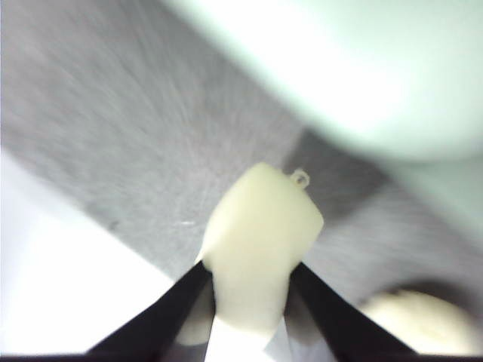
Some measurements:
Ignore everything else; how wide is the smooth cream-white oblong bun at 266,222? ~31 millimeters
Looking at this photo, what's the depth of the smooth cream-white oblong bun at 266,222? ~103 millimeters
